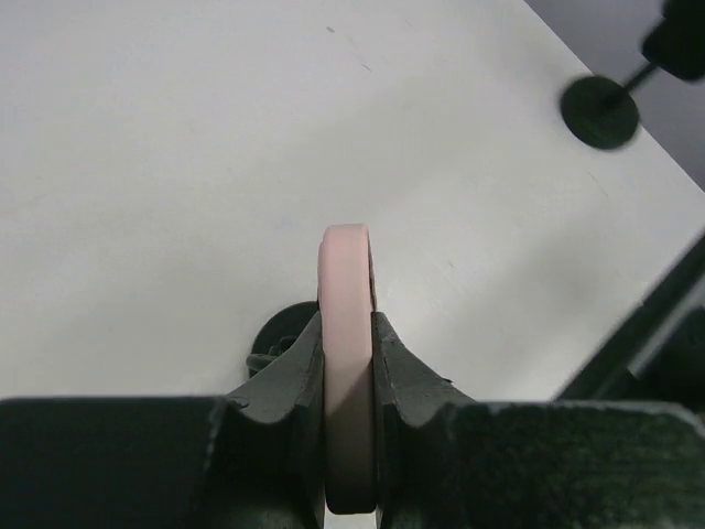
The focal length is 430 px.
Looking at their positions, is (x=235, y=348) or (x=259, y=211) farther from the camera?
(x=259, y=211)

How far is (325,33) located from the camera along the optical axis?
473 millimetres

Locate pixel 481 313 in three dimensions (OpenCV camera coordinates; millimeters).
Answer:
(125, 41, 424)

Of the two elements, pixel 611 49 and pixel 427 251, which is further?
pixel 611 49

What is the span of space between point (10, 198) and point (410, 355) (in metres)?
0.41

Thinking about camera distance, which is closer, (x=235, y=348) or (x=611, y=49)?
(x=235, y=348)

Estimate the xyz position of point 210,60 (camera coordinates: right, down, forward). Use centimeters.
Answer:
(-14.7, -21.5, 43.7)

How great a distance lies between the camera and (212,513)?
0.120 ft

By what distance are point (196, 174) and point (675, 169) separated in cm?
55.4

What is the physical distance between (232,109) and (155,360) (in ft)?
0.82

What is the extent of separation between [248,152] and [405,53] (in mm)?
220

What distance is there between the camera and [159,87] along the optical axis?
417 mm

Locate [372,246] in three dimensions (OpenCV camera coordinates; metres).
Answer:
(0.017, -0.024, 0.419)

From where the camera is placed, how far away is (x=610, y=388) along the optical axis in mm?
430

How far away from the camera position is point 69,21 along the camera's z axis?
41.7 centimetres

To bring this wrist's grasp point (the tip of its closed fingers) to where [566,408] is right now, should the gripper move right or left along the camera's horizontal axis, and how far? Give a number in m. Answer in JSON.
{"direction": "right", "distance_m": 0.018}

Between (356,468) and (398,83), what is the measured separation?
0.45 meters

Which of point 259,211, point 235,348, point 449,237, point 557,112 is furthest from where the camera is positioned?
point 557,112

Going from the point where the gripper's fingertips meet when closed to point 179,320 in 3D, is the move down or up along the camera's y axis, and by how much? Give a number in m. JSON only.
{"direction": "down", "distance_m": 0.024}

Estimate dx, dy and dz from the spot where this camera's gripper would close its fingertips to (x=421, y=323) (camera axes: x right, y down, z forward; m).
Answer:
(0.065, 0.032, 0.260)

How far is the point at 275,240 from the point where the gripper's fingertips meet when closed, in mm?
266

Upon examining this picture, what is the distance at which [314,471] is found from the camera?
0.269 feet

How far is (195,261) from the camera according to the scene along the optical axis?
1.254ft

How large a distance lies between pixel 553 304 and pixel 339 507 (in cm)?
39.9

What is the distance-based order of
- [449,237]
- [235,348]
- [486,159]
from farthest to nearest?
[486,159] > [449,237] > [235,348]

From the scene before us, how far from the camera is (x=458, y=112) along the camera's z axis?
482 mm

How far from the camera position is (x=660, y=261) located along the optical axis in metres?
0.48
